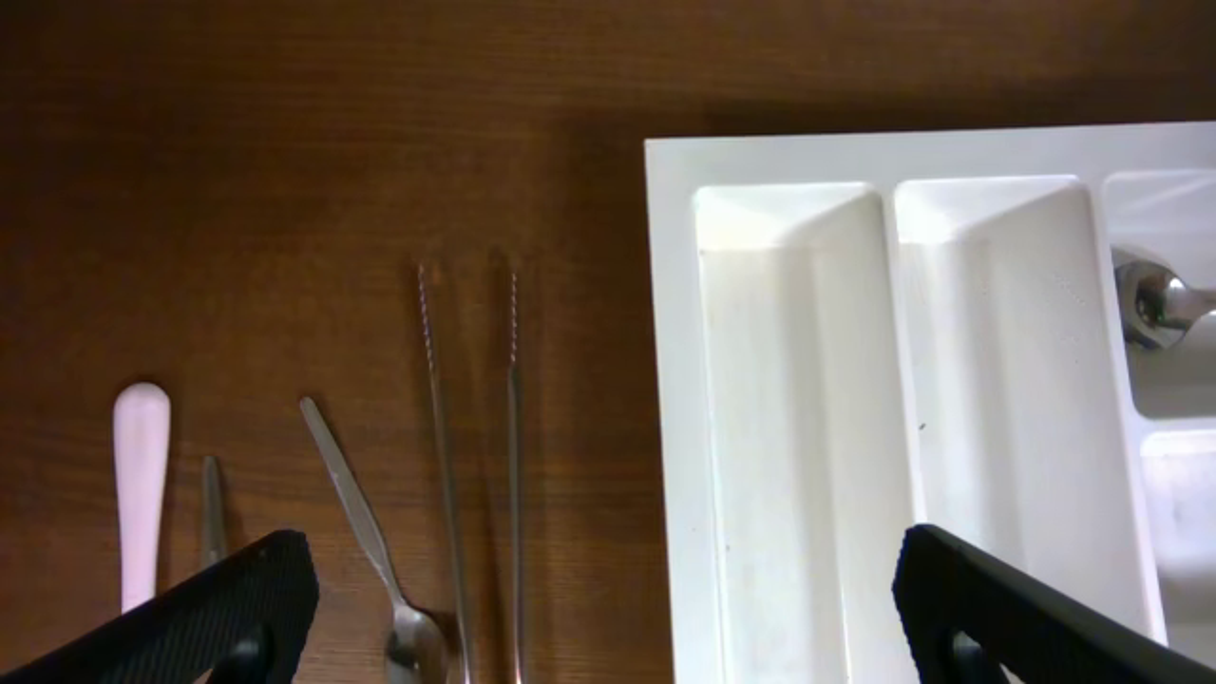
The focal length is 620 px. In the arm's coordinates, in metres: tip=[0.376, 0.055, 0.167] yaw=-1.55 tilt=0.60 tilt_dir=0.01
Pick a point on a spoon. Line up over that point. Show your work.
Spoon: pixel (1163, 306)
Going straight down, the gripper lands at: (605, 478)
Offset right in the picture ≈ 0.244 m
Offset up in the picture ≈ 0.075 m
Picture right, in the arm's axes = (cos(yaw), sin(yaw)) = (cos(-1.55), sin(-1.55)) = (0.021, -1.000)
Picture up, in the arm's axes = (-sin(yaw), cos(yaw)) = (1.000, 0.021)
Move = offset right * picture right + offset up * picture up = 0.244 * (0.021, -1.000) + 0.075 * (1.000, 0.021) = (0.080, -0.242) m
New position = tip + move = (0.376, 0.055) + (0.080, -0.242) = (0.456, -0.187) m
Length of the move = sqrt(0.080^2 + (-0.242)^2) = 0.255 m
Lined up already (within 0.02 m)? 0.255 >= 0.02, so no
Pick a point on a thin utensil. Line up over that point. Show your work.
Thin utensil: pixel (428, 339)
Going straight down, the gripper lands at: (605, 478)
Offset right in the picture ≈ -0.079 m
Offset up in the picture ≈ 0.061 m
Picture right, in the arm's axes = (cos(yaw), sin(yaw)) = (cos(-1.55), sin(-1.55)) = (0.021, -1.000)
Picture up, in the arm's axes = (-sin(yaw), cos(yaw)) = (1.000, 0.021)
Move = offset right * picture right + offset up * picture up = -0.079 * (0.021, -1.000) + 0.061 * (1.000, 0.021) = (0.059, 0.080) m
New position = tip + move = (0.376, 0.055) + (0.059, 0.080) = (0.435, 0.135) m
Length of the move = sqrt(0.059^2 + 0.080^2) = 0.099 m
Lined up already (within 0.02 m)? 0.099 >= 0.02, so no
